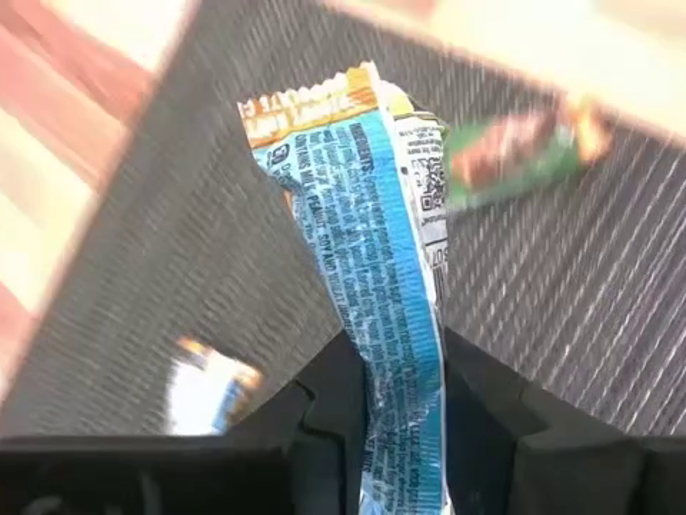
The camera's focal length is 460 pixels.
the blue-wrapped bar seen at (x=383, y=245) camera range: 8.4 cm
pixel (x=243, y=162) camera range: 25.9 cm
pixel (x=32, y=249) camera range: 29.7 cm
